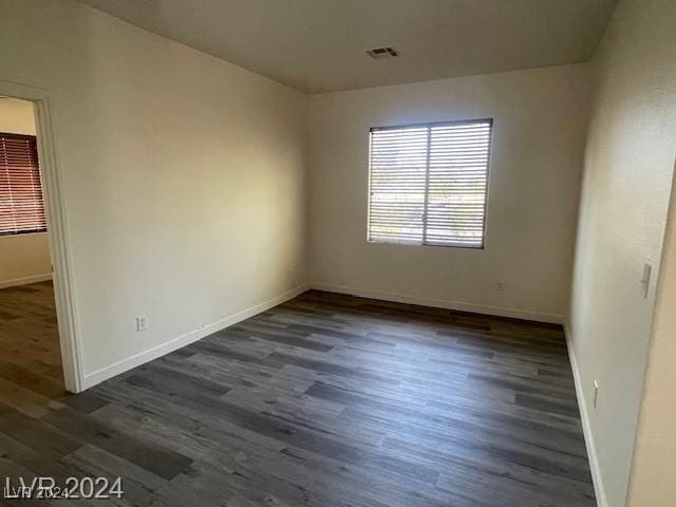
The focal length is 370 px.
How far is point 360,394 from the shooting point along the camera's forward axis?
2.74 m

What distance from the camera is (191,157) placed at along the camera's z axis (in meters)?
3.50

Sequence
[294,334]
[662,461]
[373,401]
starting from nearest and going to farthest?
1. [662,461]
2. [373,401]
3. [294,334]

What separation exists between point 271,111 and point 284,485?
3.97 metres

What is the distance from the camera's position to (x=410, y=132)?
183 inches

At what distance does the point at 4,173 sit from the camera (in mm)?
5750

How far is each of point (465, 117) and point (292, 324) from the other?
3.13 m

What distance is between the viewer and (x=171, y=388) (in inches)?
111

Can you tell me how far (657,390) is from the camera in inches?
49.9

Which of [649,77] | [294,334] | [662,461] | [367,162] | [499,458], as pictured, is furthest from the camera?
[367,162]

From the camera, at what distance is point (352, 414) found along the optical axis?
2.49 metres

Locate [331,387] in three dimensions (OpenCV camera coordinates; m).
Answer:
(-0.05, 1.03, 2.85)

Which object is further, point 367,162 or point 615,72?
point 367,162

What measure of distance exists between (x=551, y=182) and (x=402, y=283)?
211 cm

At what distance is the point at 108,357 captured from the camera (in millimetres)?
2965

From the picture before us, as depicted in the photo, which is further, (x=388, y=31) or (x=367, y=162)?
(x=367, y=162)

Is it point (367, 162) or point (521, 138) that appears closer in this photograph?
point (521, 138)

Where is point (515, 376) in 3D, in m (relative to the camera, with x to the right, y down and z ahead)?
(1.46, 1.01, 3.02)

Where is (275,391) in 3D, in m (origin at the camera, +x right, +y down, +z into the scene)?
(-0.47, 1.04, 2.78)

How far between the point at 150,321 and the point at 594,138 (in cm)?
419

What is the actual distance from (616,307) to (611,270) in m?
0.29

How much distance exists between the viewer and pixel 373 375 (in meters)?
3.04

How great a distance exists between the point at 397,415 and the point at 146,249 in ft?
8.10
